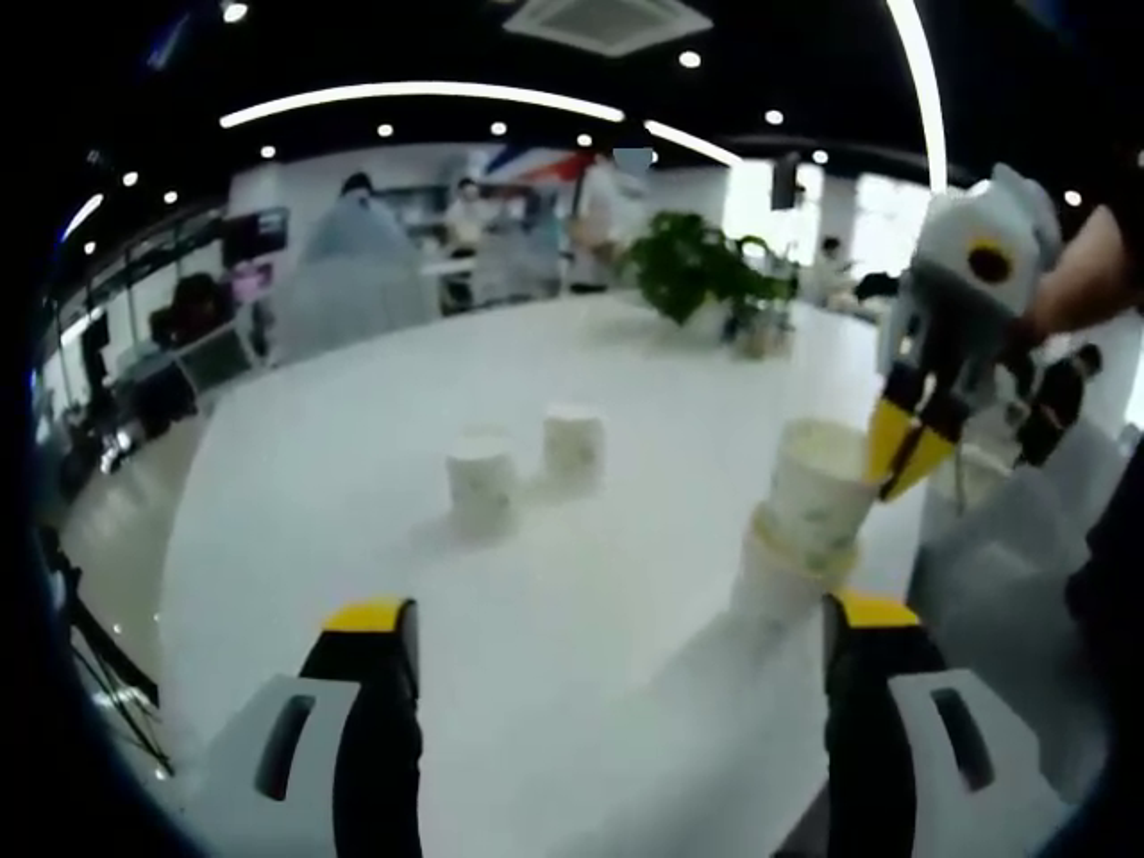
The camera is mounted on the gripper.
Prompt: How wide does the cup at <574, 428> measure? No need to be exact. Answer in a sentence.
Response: The cup at <574, 428> measures 6 cm across.

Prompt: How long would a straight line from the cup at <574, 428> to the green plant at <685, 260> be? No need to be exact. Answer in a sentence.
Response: A straight line from the cup at <574, 428> to the green plant at <685, 260> would be 52 cm long.

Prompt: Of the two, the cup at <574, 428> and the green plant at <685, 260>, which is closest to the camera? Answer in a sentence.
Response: Between the cup at <574, 428> and the green plant at <685, 260>, the one closer to the camera is the cup.

